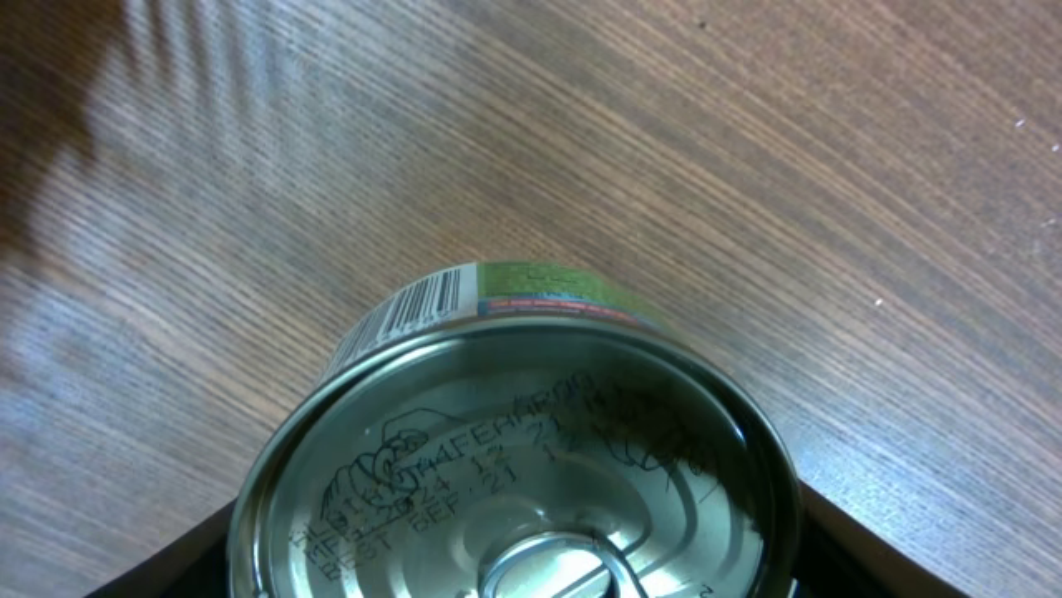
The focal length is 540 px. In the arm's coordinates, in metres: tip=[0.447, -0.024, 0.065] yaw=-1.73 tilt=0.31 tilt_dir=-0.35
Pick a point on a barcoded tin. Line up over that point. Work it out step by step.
Barcoded tin: pixel (521, 454)
Spot straight below the gripper: (526, 490)
Gap right in the image ≈ -0.002 m
Gap up in the image ≈ 0.017 m
Image right, in the arm's axes = (cos(yaw), sin(yaw)) = (cos(-1.73), sin(-1.73)) = (-0.159, -0.987)
Image up, in the arm's axes = (-sin(yaw), cos(yaw)) = (0.987, -0.159)
Move = gap right × image right + gap up × image up = -0.002 × (-0.159, -0.987) + 0.017 × (0.987, -0.159) = (0.017, -0.001) m
Goal = tip + move = (0.447, -0.024) + (0.017, -0.001) = (0.464, -0.025) m
Length of the move = √(0.017² + (-0.001)²) = 0.017 m
Lined up already (within 0.02 m)? 0.017 < 0.02, so yes
